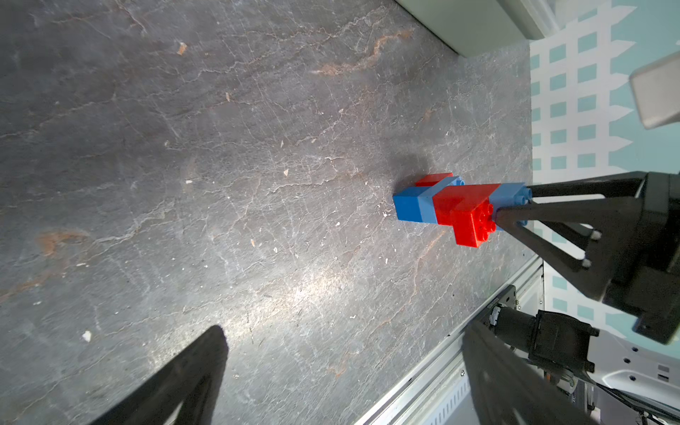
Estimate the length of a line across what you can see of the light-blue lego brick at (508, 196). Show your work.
Real size ≈ 3.5 cm
Edge pixels: (493, 205), (526, 187)
Size in pixels = √((526 − 493)² + (205 − 187)²) = 38 px
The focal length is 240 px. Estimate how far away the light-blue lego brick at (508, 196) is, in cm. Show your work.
Depth = focal length × real size / size in pixels = 240 × 3.5 / 38 = 22.1 cm
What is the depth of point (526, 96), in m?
0.559
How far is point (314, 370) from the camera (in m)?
0.242
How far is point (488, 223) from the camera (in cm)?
21.7
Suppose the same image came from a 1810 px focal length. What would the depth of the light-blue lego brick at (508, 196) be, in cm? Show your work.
Depth = focal length × real size / size in pixels = 1810 × 3.5 / 38 = 166.7 cm
